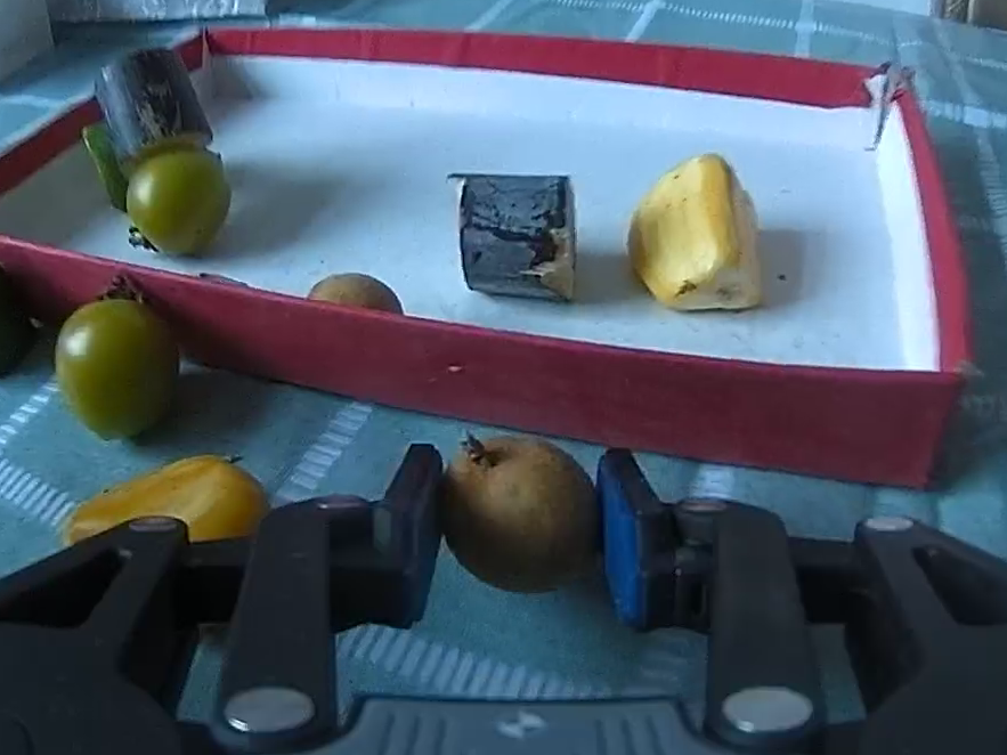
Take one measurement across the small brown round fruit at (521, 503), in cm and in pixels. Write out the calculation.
Physical size ≈ 2.4 cm
Edge pixels: (521, 436), (521, 592)
Size in pixels = 592 - 436 = 156 px
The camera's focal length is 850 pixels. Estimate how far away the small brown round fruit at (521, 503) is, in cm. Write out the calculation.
Distance from the camera = focal length * physical size / size in pixels = 850 * 2.4 / 156 = 13.1 cm
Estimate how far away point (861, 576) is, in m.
0.08
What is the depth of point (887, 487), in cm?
18.2
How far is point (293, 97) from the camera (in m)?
0.38
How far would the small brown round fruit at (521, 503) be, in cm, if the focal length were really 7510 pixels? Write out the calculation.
Distance from the camera = focal length * physical size / size in pixels = 7510 * 2.4 / 156 = 115.5 cm
